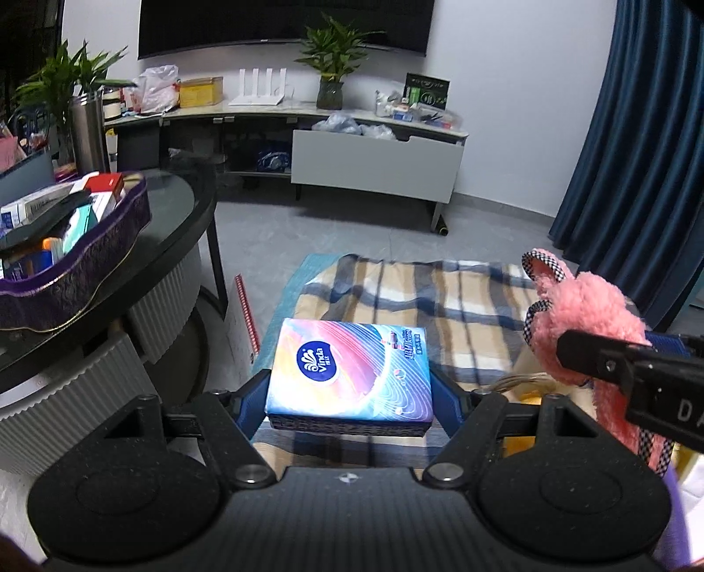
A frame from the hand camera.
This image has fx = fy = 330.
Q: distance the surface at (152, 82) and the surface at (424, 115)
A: 115.9 cm
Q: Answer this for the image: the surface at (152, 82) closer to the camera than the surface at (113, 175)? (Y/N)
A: N
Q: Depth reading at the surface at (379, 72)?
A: 120.0 cm
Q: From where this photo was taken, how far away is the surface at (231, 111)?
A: 105.7 cm
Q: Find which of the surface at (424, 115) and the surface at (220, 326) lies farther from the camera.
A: the surface at (424, 115)
